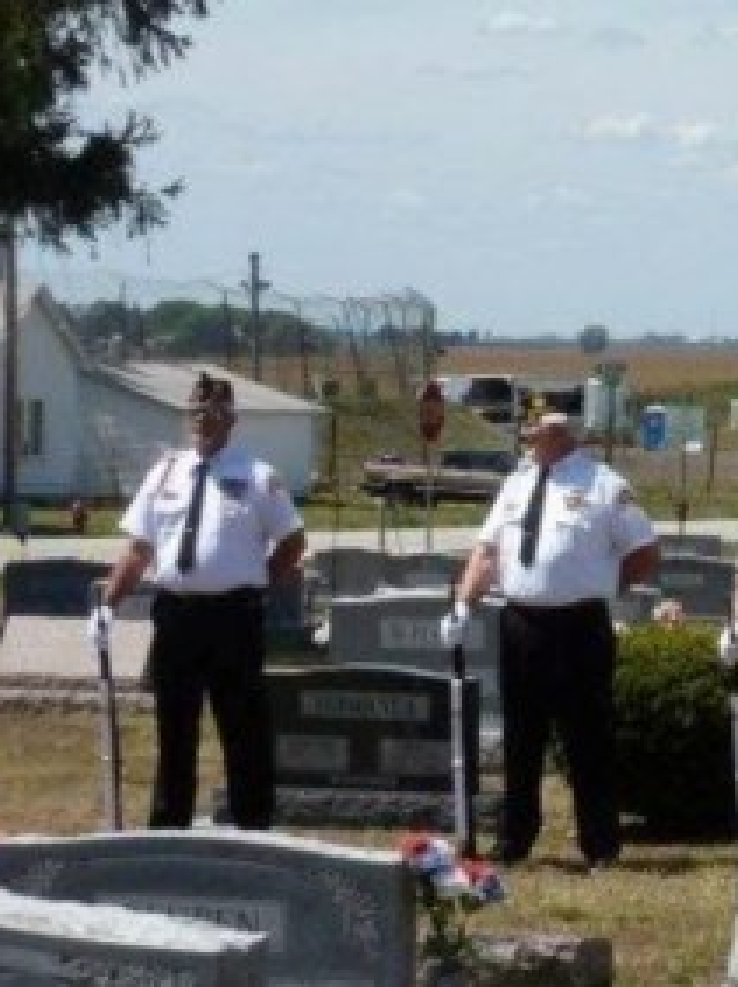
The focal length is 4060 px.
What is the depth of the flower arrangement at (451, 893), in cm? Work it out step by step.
Opposite edges: (424, 831), (458, 965)
True size ~ 37.1 cm
Size in the image = sqrt((458 - 424)**2 + (965 - 831)**2) = 138 px
Depth = focal length * true size / size in the image = 4060 * 37.1 / 138 = 1091.5 cm
